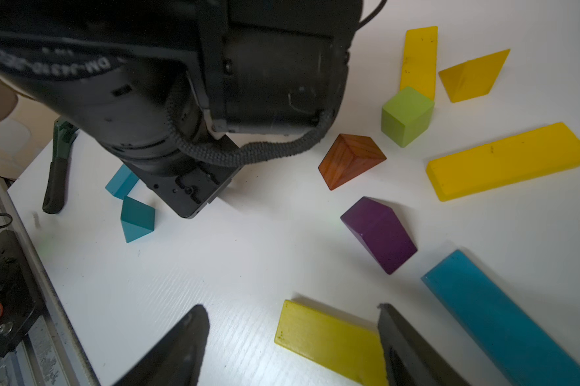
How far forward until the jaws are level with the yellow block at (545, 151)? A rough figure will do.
Approximately 9 cm.
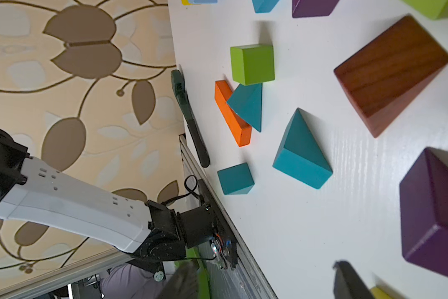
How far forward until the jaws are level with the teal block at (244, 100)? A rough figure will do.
Approximately 20 cm.
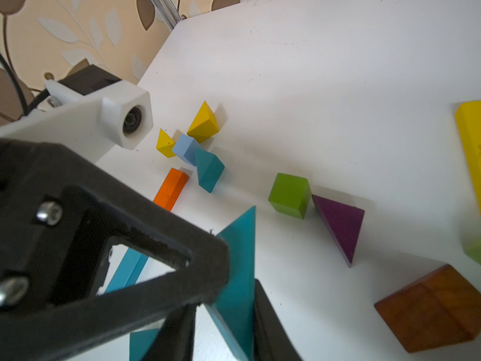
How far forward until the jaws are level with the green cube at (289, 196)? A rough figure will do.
Approximately 10 cm.
